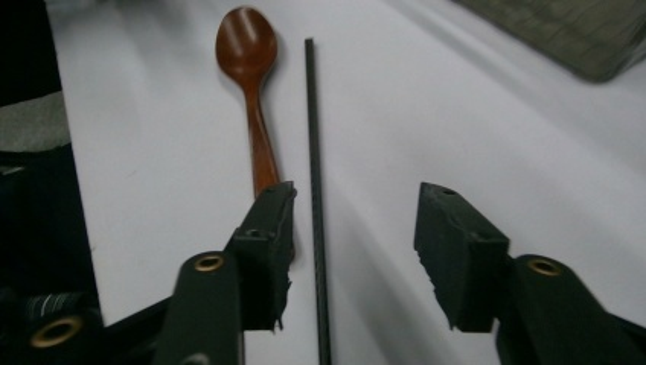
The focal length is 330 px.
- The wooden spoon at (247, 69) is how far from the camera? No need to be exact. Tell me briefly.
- 199 mm.
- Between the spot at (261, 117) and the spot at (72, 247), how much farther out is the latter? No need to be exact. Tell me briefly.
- It's 76 mm farther away.
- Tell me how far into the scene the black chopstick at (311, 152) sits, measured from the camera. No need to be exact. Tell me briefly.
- The camera is 174 mm from the black chopstick at (311, 152).
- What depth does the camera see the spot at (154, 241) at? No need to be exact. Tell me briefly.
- 165 mm from the camera.
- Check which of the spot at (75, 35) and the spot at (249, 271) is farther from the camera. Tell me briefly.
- the spot at (75, 35)
